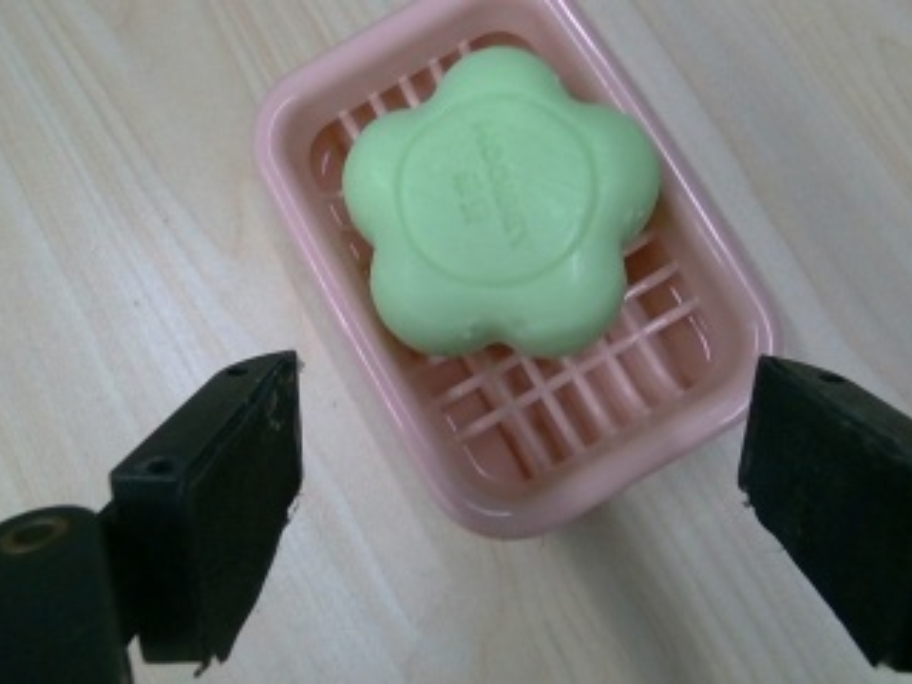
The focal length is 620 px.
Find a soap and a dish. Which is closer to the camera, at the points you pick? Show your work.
Soap: pixel (497, 200), depth ~ 11.7 cm
Dish: pixel (283, 129), depth ~ 14.4 cm
Compare the depths: 11.7 < 14.4
Answer: soap
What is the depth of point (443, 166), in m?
0.12
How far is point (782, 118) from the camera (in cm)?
16.5
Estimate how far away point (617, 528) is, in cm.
15.8
